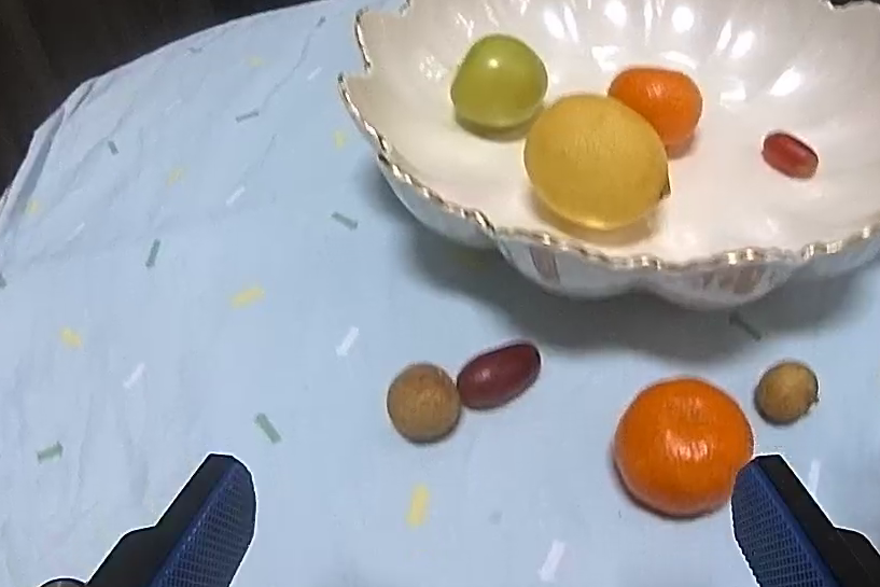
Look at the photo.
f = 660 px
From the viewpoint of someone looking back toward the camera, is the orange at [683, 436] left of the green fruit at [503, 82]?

Yes.

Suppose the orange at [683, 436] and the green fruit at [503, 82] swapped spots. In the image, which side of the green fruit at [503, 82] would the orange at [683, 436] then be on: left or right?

Left.

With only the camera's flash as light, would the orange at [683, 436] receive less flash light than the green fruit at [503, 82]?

No.

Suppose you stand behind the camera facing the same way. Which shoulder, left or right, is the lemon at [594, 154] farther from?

Left.

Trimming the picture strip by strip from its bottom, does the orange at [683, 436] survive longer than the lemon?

No.

